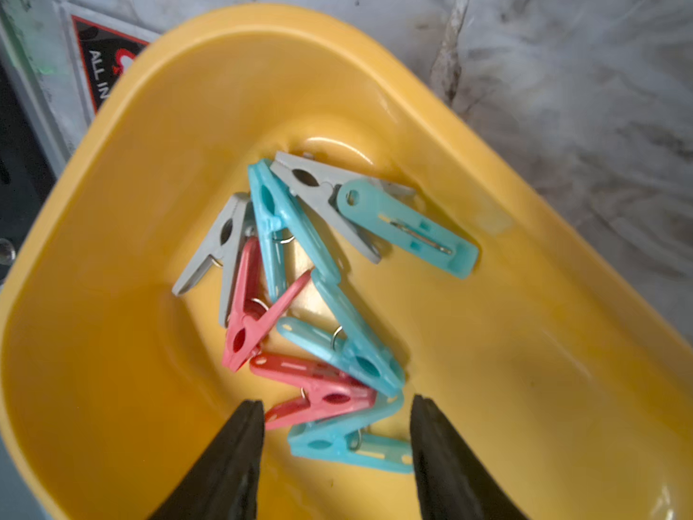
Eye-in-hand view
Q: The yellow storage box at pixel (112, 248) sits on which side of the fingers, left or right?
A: left
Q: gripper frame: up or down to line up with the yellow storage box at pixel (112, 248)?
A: up
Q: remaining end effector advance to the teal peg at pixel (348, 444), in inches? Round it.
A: 1 inch
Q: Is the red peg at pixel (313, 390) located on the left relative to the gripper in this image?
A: yes
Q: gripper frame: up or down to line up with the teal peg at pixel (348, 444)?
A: down
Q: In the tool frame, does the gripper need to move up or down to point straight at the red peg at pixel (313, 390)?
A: down
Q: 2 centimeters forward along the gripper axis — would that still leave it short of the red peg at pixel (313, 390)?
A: yes
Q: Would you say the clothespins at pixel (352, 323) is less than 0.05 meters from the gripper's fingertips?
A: yes
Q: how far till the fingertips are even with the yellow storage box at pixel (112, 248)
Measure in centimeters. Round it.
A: 3 centimeters
